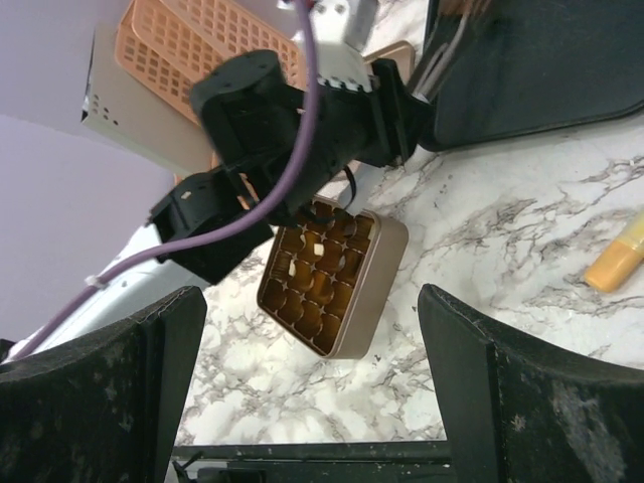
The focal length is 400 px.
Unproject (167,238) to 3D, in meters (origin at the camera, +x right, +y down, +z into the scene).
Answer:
(-0.122, -0.004, 0.304)

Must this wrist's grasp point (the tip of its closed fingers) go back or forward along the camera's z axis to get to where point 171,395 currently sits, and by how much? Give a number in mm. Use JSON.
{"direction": "back", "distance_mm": 32}

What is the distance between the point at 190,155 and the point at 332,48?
464 mm

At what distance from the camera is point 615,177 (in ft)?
1.101

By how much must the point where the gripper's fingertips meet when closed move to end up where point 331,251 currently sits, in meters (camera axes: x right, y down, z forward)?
(0.014, -0.011, 0.368)

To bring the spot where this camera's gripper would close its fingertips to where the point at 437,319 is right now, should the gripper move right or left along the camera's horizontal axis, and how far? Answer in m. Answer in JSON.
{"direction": "right", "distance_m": 0.041}

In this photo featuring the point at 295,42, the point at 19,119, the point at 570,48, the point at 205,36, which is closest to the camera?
the point at 570,48

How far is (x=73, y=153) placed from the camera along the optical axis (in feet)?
3.091

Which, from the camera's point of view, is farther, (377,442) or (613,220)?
(377,442)

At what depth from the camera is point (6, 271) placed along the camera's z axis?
0.772m

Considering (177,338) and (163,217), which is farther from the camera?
(163,217)

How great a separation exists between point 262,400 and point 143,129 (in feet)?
1.545

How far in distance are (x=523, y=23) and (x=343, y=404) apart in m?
0.492

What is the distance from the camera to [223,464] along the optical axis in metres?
0.668

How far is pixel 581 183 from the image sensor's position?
0.354 metres

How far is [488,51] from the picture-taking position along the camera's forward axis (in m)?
0.448

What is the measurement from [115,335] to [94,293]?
0.837 ft

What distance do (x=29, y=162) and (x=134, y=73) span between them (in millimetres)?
415

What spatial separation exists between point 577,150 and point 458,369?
13.62 inches

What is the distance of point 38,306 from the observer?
2.591 feet

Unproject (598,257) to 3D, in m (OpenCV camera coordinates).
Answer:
(0.234, 0.011, 0.334)

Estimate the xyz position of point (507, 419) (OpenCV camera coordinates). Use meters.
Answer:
(0.036, 0.034, 0.076)

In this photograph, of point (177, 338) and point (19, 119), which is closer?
point (177, 338)

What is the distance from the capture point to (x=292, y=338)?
603mm

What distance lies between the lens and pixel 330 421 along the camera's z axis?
51.6 cm

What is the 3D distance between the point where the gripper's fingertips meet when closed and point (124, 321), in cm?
6.5

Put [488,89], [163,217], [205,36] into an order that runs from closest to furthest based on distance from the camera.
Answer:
[163,217]
[488,89]
[205,36]
